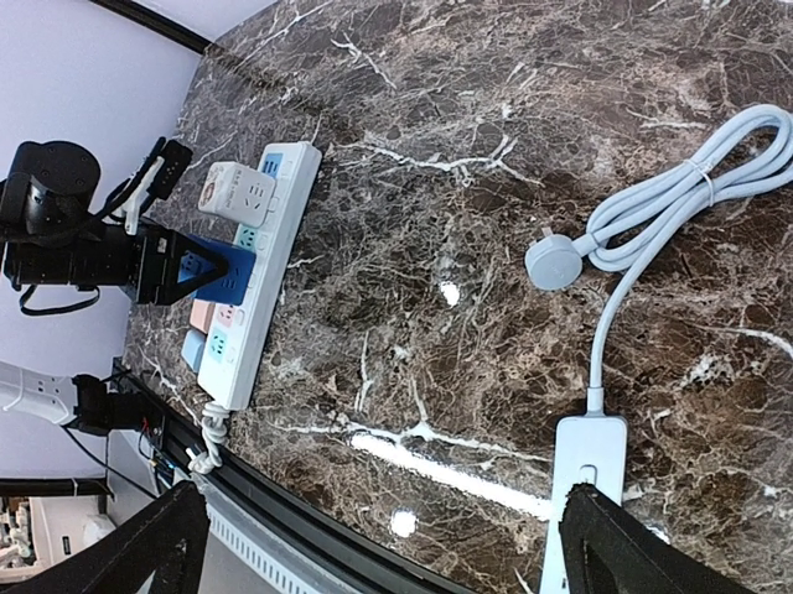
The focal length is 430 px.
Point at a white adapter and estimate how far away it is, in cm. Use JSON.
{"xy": [238, 192], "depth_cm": 40.0}
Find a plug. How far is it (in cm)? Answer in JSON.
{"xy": [554, 265], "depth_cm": 25.3}
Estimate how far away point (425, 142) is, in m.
0.363
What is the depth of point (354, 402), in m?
0.363
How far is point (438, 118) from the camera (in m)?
0.359
